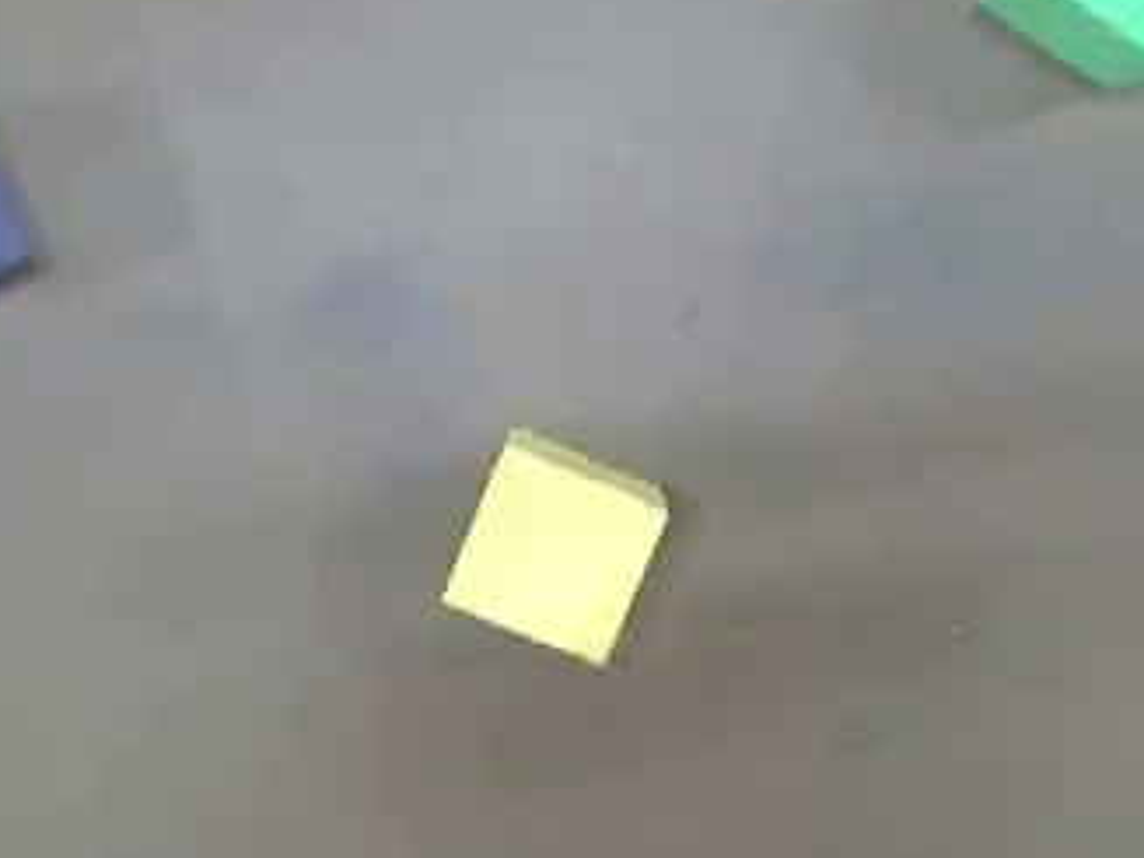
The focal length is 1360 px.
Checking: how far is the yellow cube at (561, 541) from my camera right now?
47.2 cm.
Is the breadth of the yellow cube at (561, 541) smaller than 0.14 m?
Yes.
